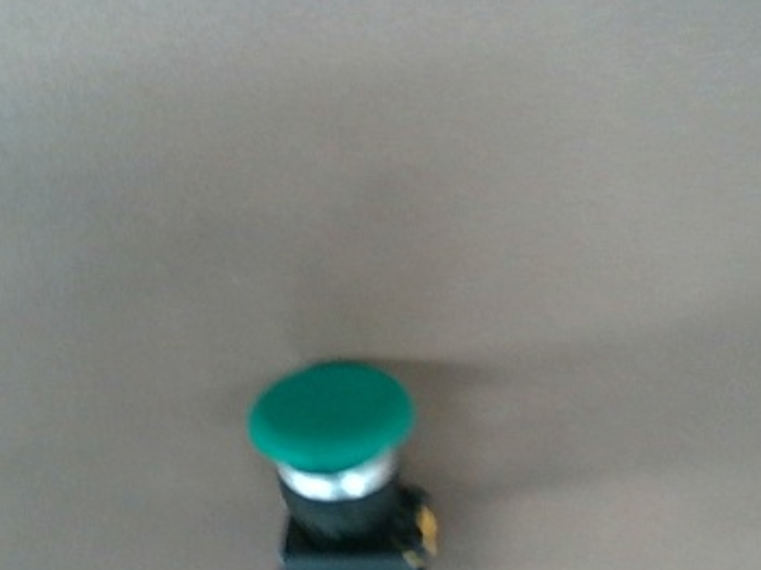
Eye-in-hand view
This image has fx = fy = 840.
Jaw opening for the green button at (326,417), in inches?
roughly 1.4in
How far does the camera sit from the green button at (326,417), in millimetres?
The camera is 190mm from the green button at (326,417).
